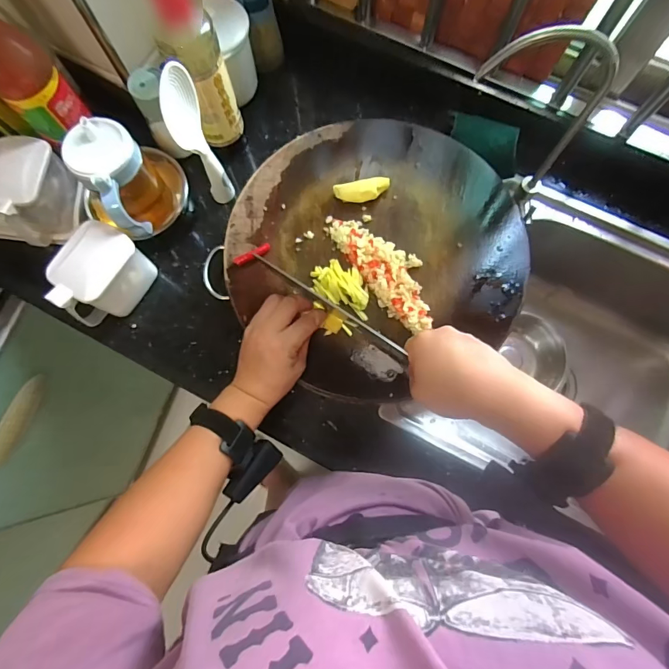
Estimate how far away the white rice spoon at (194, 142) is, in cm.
48.7
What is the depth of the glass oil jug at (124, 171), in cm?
51.1
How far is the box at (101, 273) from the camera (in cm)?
50.7
